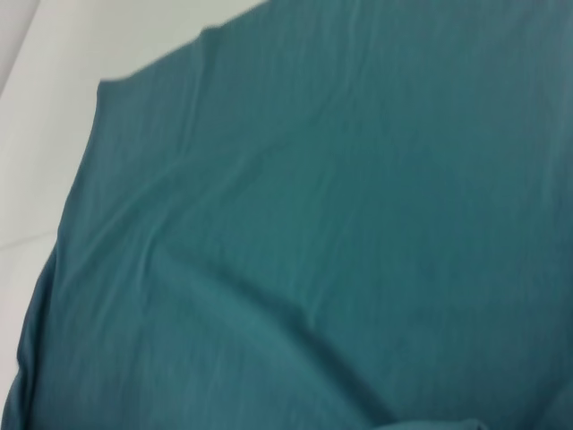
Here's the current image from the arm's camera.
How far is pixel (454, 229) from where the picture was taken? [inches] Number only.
12.3
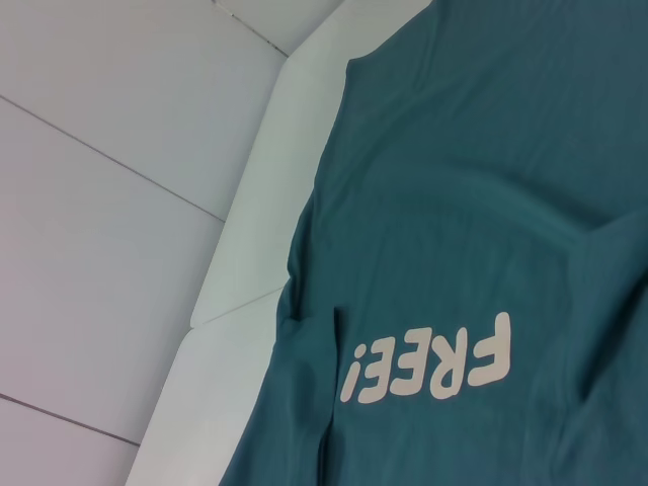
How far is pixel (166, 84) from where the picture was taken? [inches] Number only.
41.4
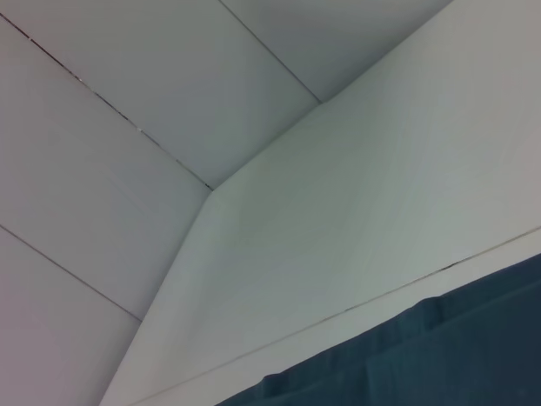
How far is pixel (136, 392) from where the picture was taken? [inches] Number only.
31.4
